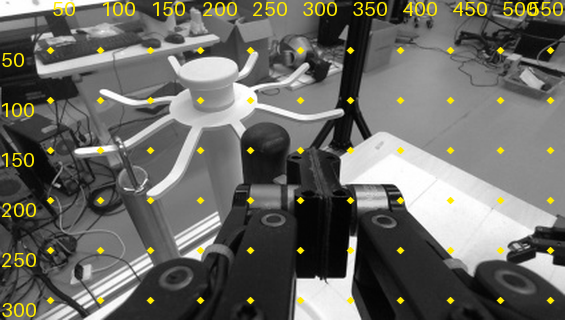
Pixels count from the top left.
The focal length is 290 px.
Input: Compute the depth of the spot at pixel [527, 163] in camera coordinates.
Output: Roughly 1.72 m.
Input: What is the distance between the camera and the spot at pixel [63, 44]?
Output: Roughly 1.33 m.
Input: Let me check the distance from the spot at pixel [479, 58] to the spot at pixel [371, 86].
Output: Roughly 1.44 m.
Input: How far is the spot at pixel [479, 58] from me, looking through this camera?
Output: Roughly 2.98 m.
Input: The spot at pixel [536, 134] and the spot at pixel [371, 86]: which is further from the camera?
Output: The spot at pixel [371, 86].
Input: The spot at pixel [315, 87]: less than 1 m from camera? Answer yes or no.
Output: No.
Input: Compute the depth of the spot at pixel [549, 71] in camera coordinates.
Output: Roughly 2.58 m.
